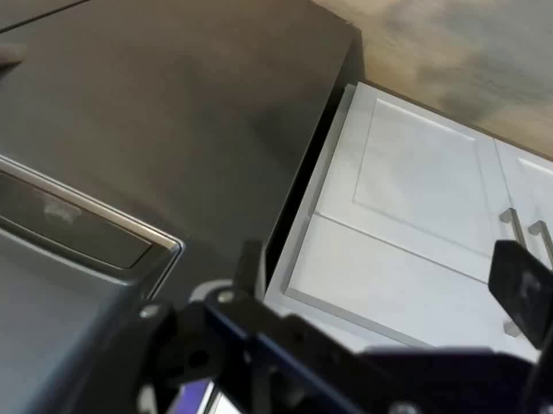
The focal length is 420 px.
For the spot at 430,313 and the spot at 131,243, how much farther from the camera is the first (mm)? 172 mm
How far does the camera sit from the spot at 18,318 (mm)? 377 mm
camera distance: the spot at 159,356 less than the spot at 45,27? yes
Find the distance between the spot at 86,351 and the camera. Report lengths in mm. 367 mm
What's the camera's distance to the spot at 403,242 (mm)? 678 mm
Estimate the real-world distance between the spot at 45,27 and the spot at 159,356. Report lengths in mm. 634 mm
